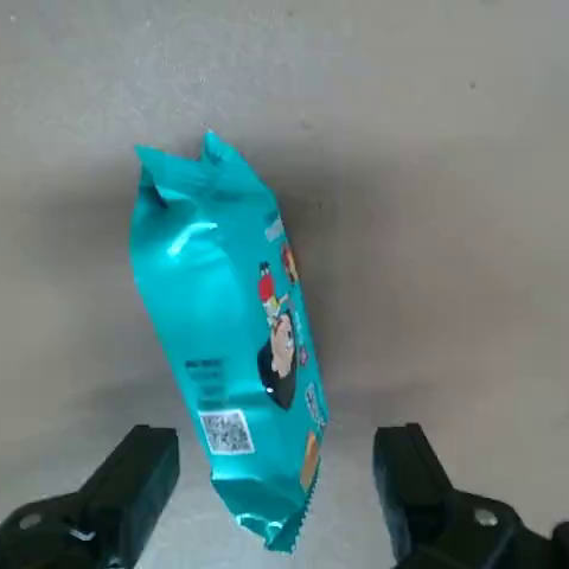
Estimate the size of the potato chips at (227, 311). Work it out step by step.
Physical size: about 12.2 cm
Edges: (179, 155), (298, 538)
Size in pixels = sqrt((298 - 179)^2 + (538 - 155)^2) = 401 px
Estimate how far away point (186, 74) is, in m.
0.148
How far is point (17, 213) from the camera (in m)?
0.151
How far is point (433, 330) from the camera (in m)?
0.190
